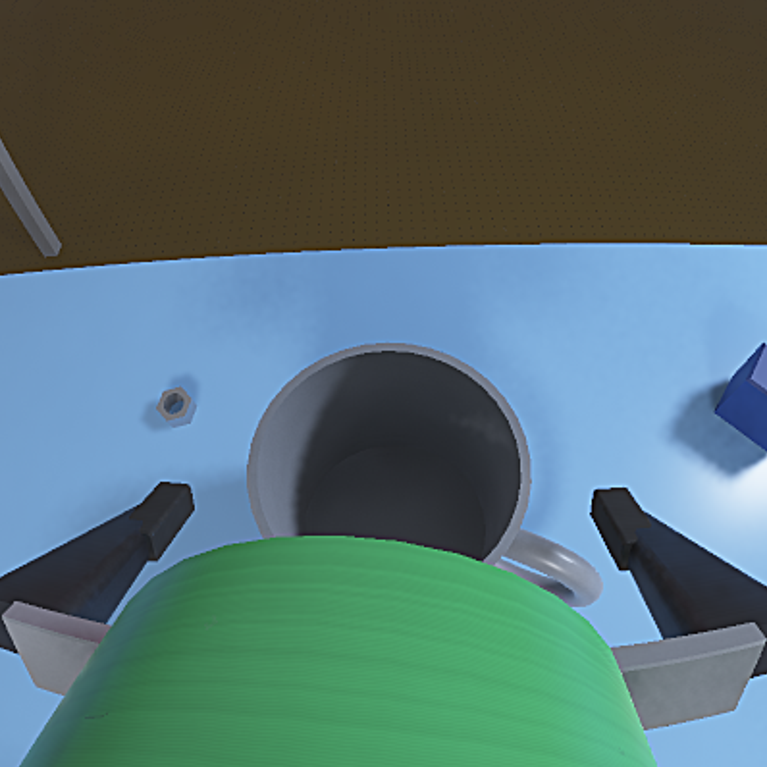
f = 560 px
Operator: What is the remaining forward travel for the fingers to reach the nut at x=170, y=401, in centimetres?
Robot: Looks like 10.5 cm.
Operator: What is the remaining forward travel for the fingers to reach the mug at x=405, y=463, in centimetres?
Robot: Looks like 8.9 cm.
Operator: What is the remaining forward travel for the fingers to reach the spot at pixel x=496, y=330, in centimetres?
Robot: Looks like 14.4 cm.
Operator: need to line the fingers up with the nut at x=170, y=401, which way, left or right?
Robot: For the nut at x=170, y=401, it's left.
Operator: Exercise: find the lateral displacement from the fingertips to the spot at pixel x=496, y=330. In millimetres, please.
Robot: Estimate: 45 mm right.
